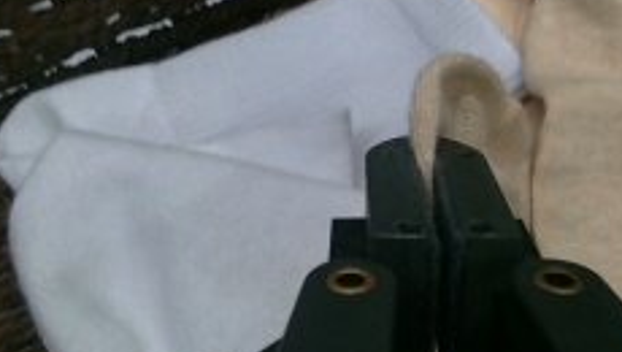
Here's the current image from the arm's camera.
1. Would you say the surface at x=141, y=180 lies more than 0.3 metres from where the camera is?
No
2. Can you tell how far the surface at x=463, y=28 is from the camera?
0.176 metres
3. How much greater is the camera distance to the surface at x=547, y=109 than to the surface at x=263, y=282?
0.031 metres
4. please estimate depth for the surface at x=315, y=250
0.129 metres
